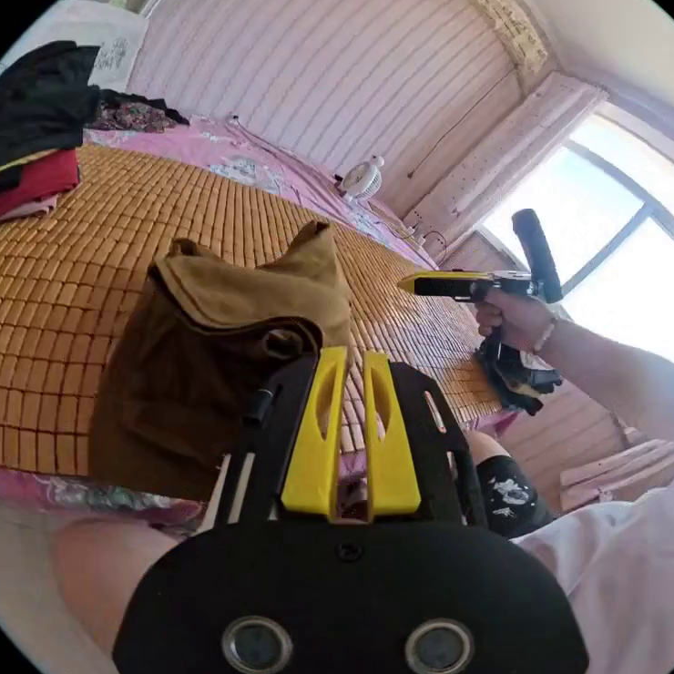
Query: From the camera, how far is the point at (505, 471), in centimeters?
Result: 46.3 centimeters
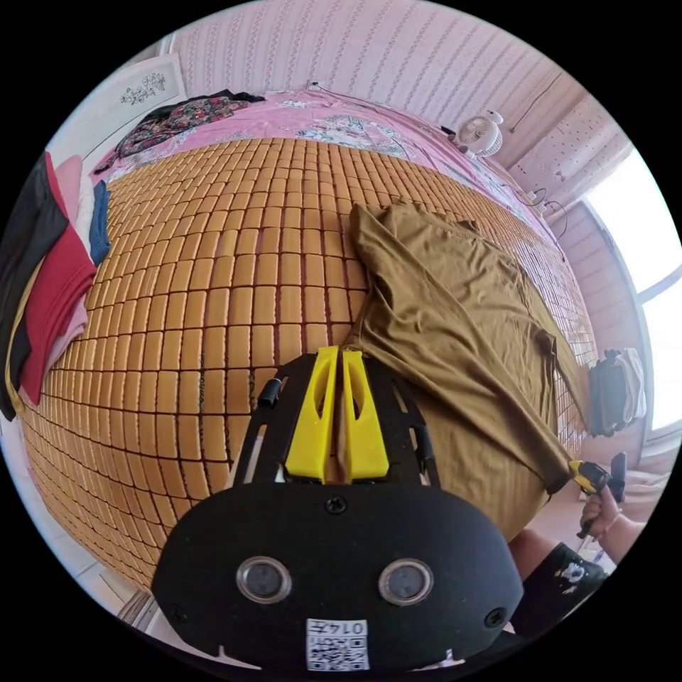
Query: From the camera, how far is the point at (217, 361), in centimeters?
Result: 18.9 centimeters
